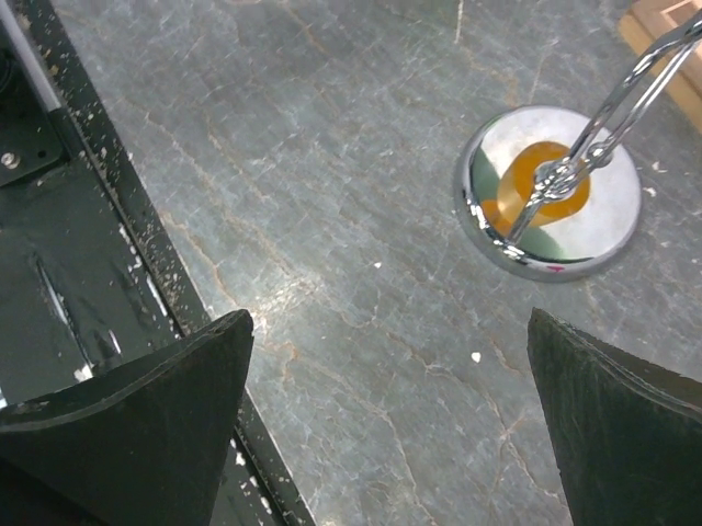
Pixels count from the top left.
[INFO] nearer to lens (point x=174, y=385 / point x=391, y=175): point x=174, y=385
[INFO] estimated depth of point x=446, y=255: 36 centimeters
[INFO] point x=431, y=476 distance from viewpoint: 31 centimeters
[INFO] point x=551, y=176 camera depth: 34 centimeters
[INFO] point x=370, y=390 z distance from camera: 33 centimeters
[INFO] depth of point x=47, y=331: 35 centimeters
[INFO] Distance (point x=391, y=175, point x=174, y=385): 30 centimeters
